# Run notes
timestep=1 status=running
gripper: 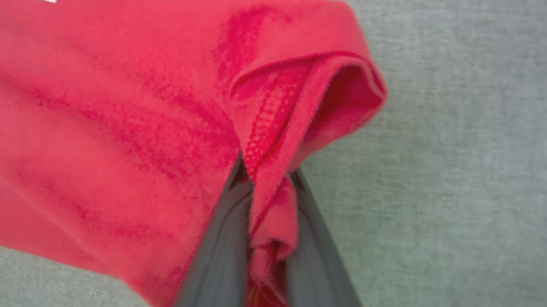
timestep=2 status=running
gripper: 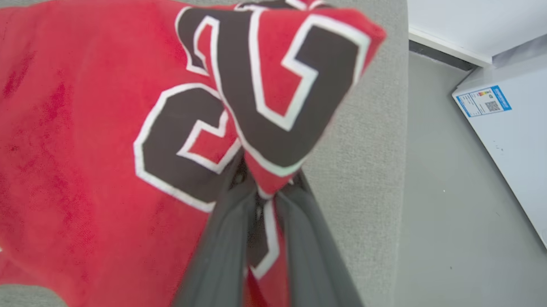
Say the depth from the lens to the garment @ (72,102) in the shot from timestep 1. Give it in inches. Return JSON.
{"value_in": 4.8}
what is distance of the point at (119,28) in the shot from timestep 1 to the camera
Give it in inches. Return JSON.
{"value_in": 4.4}
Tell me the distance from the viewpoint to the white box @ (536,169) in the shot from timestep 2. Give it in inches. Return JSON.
{"value_in": 29.4}
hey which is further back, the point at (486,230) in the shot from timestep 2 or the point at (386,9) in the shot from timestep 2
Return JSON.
{"value": "point at (486,230) in the shot from timestep 2"}
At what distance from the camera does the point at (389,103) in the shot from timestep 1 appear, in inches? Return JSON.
{"value_in": 4.1}
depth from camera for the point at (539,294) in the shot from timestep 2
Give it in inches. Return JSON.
{"value_in": 32.6}
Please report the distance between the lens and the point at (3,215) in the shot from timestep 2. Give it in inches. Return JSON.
{"value_in": 5.4}
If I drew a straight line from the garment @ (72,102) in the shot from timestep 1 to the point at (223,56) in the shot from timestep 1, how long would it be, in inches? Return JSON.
{"value_in": 3.1}
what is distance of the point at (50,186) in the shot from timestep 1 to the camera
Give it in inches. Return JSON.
{"value_in": 4.9}
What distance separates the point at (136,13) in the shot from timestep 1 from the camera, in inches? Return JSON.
{"value_in": 4.3}
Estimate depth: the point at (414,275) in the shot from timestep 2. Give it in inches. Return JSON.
{"value_in": 27.0}
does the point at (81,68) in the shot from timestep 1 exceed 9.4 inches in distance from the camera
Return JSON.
{"value": false}
